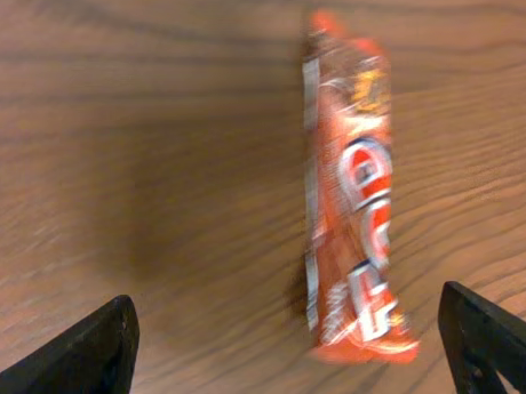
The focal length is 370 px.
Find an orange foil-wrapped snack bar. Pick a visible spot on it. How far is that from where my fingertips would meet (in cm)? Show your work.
Where the fingertips would meet: pixel (277, 322), depth: about 9.5 cm
Orange foil-wrapped snack bar: pixel (356, 200), depth: about 17.2 cm
Forward = object depth - fingertip depth = 17.2 - 9.5 = 7.7 cm
Right of the fingertips: about 3.6 cm
Down from the fingertips: about -2.9 cm
Total distance = sqrt(forward^2 + right^2 + down^2) = sqrt(7.7^2 + 3.6^2 + (-2.9)^2) = 9.0 cm
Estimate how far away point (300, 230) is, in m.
0.189
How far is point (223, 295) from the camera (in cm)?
17.2
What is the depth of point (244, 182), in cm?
18.5
